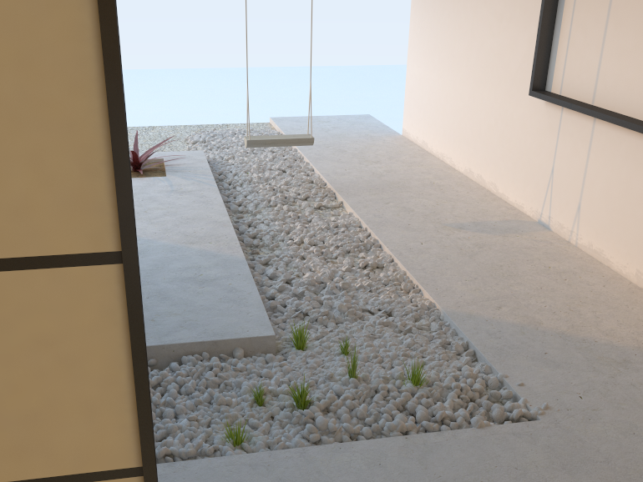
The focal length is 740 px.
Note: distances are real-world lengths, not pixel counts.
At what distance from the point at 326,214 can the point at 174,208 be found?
1.00 m

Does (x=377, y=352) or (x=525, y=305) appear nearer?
(x=377, y=352)

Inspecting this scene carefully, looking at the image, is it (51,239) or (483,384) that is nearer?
(51,239)

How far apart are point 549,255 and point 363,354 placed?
1.62 meters

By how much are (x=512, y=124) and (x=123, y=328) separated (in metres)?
4.56

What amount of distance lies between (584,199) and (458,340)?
57.9 inches

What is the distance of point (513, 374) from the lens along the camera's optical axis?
114 inches

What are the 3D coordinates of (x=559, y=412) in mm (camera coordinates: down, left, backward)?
(619, -857, -2649)

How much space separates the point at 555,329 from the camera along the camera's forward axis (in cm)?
328

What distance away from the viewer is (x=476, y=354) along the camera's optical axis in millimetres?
3103

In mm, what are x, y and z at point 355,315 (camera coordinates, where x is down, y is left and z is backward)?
(346, -156, -3397)

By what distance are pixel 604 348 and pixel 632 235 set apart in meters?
0.92

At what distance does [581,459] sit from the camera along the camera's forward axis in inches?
94.1

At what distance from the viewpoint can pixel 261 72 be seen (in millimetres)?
16268

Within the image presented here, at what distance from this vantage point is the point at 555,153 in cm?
448

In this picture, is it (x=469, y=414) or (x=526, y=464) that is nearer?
(x=526, y=464)

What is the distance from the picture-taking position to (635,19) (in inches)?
146

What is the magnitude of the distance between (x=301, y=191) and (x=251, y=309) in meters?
2.16

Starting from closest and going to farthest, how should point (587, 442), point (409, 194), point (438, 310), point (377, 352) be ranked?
point (587, 442)
point (377, 352)
point (438, 310)
point (409, 194)

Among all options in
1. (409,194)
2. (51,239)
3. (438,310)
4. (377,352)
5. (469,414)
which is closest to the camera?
(51,239)

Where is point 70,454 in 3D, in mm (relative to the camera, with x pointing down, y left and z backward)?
(234, 275, -781)

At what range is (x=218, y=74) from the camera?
15818 mm

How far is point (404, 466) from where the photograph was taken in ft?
7.62
